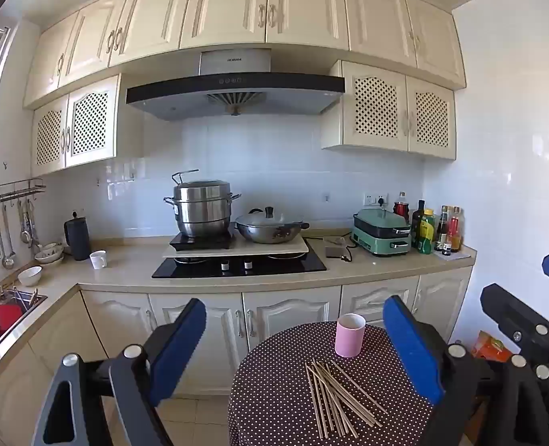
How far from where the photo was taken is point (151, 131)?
1286 mm

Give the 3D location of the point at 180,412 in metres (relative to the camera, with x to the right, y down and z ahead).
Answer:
(-0.565, 1.068, 1.031)

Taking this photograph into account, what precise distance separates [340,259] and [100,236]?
5.052ft

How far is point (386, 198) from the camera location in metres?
1.50

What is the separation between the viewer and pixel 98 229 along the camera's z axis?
138.5 cm

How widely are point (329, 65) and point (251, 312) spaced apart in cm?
123.0

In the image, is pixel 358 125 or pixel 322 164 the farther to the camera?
pixel 322 164

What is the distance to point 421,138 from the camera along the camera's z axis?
111.0cm

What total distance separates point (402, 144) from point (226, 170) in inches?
38.48

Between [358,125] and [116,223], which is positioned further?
[116,223]

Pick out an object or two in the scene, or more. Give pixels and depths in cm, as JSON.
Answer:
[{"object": "round dotted worktop", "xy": [275, 425], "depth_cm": 40.9}, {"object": "chopsticks", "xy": [338, 397], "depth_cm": 47.4}, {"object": "pink cup", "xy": [350, 334], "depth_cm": 60.1}]

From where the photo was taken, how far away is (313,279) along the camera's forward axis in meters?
0.95

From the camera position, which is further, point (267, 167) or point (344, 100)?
point (267, 167)

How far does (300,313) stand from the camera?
98.3 cm

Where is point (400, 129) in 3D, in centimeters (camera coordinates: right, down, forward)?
(64.1, -49.3, 109.1)

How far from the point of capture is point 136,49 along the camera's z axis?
30.79 inches

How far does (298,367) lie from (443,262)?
36.24 inches

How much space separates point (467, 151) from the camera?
1.04m
